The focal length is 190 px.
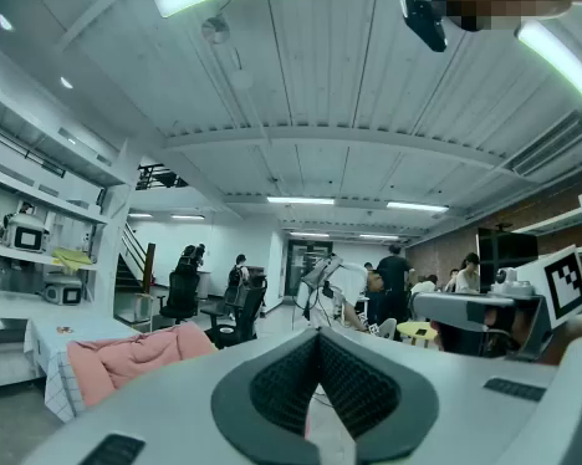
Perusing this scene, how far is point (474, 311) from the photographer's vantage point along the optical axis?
0.105 m

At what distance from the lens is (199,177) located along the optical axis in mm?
3342

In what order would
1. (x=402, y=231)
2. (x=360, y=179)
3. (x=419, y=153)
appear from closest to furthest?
(x=419, y=153)
(x=360, y=179)
(x=402, y=231)

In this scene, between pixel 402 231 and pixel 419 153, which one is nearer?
pixel 419 153

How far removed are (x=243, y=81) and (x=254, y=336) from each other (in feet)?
7.836

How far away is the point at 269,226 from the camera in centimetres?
474.0

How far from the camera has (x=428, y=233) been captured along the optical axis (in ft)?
13.781

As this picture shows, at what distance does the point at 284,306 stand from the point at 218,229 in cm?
268.1

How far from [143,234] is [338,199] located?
5328mm

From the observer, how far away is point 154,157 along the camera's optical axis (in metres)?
2.395

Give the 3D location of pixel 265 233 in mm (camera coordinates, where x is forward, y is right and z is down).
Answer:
(4724, -641, 13)

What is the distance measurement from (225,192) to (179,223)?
177.4 cm

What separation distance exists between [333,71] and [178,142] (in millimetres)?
2116

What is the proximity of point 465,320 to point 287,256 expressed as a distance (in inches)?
188.99

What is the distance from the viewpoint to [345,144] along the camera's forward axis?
205.7 centimetres

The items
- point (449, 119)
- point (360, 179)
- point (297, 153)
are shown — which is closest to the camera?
point (449, 119)

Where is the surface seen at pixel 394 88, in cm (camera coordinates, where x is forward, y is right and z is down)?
(137.0, 93.1, -138.5)

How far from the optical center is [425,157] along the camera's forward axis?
84.30 inches

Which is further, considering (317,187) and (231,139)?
(317,187)

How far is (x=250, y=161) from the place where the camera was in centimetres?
290.3

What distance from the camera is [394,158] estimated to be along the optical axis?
7.659ft

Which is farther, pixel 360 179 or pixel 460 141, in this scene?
pixel 360 179

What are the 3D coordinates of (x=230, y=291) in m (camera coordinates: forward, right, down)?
(3.695, -1.244, 1.188)
